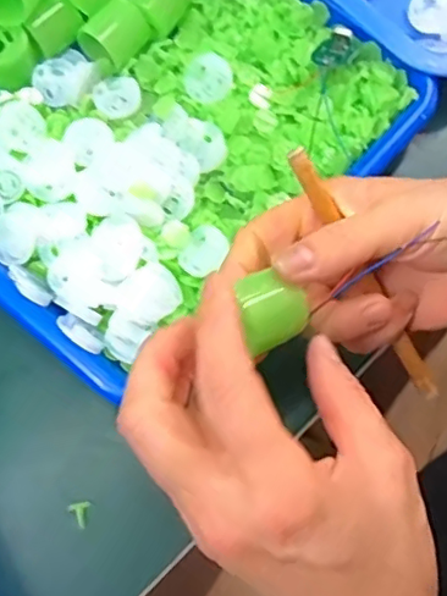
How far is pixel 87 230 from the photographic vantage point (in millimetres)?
346

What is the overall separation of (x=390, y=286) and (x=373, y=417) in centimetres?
8.1

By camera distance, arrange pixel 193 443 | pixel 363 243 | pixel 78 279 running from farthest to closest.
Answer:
pixel 78 279 → pixel 363 243 → pixel 193 443

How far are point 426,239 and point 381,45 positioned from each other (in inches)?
6.38

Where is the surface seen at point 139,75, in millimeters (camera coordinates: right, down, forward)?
(-48, -126, 385)

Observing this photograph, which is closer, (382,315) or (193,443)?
(193,443)

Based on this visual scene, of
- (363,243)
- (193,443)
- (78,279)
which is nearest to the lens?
(193,443)

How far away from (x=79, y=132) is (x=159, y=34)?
0.078 meters

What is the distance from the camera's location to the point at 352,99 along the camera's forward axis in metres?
0.379

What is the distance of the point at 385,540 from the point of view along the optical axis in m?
0.221

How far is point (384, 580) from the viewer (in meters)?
0.219

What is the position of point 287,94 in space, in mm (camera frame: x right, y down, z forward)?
(35, -113, 382)

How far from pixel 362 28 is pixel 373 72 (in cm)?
2.6

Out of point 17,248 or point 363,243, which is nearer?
point 363,243

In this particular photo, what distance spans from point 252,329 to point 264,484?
2.37 inches

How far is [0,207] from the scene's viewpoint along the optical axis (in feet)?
1.143

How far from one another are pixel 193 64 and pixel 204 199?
0.077 metres

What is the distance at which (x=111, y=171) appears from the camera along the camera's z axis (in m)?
0.349

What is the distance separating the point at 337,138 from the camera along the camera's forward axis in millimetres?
366

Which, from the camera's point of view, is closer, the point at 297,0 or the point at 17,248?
the point at 17,248

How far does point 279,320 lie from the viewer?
25.2cm

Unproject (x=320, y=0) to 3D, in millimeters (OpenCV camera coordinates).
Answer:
(54, -166, 383)

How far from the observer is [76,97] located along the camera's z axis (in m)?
0.376
